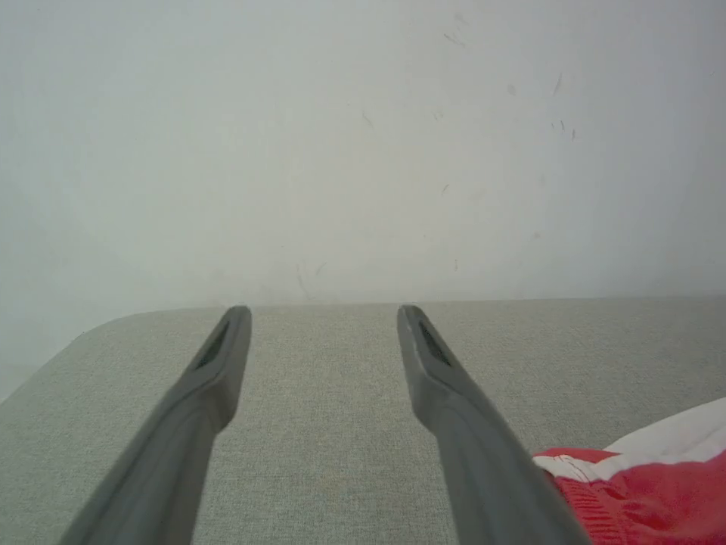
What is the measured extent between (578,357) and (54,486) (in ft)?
1.469

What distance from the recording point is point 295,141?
56.6 cm

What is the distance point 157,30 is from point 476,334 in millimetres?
586

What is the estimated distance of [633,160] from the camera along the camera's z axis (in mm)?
582

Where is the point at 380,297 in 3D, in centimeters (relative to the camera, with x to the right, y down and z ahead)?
(2.8, 4.5, 67.4)

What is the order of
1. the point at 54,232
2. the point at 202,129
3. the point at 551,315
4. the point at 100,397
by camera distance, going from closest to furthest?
the point at 100,397 → the point at 551,315 → the point at 202,129 → the point at 54,232

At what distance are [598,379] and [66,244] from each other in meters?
0.809

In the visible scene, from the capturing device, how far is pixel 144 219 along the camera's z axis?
610 millimetres

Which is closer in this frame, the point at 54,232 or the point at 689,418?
the point at 689,418

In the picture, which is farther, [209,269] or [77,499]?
[209,269]

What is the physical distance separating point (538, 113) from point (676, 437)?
459mm

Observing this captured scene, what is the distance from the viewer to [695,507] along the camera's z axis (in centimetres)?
18.9

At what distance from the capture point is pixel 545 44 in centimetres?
52.2

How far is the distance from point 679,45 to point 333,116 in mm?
484

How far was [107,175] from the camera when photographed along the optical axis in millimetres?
580

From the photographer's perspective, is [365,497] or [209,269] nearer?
[365,497]

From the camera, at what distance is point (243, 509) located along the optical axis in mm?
222

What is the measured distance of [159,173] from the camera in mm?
580

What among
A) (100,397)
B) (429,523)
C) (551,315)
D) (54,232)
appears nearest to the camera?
(429,523)

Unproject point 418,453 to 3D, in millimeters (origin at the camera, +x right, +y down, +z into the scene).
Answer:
(38, 127, 256)

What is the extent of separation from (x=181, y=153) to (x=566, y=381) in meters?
0.592

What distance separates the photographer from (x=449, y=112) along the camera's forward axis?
0.554 meters

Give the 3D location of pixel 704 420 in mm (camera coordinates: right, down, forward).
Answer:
(238, 103, 259)
